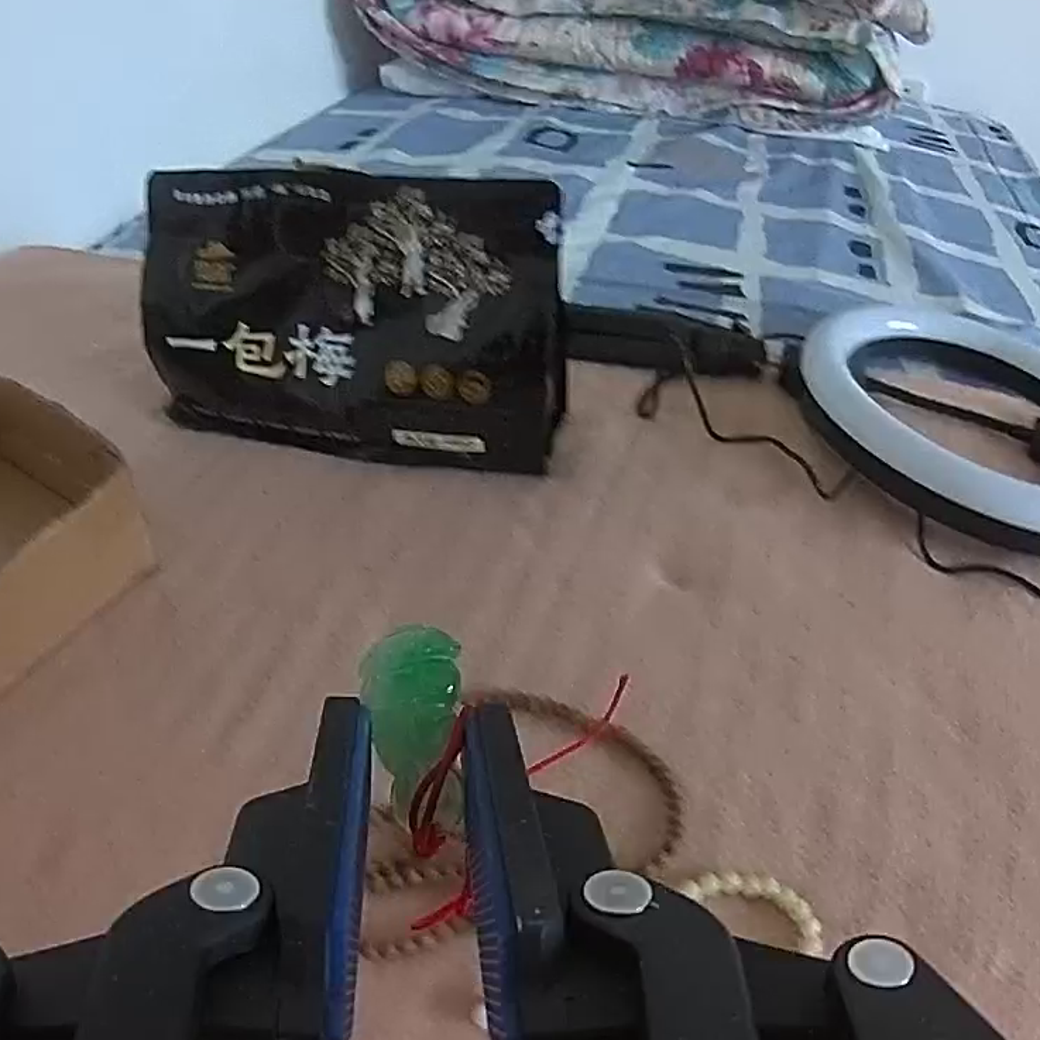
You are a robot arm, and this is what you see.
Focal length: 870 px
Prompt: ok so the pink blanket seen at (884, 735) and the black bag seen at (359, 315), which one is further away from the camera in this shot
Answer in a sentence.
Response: As for the pink blanket seen at (884, 735) and the black bag seen at (359, 315), the farther away is the black bag.

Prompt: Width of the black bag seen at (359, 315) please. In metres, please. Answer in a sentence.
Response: Side to side, the width of the black bag seen at (359, 315) is about 0.153 metres.

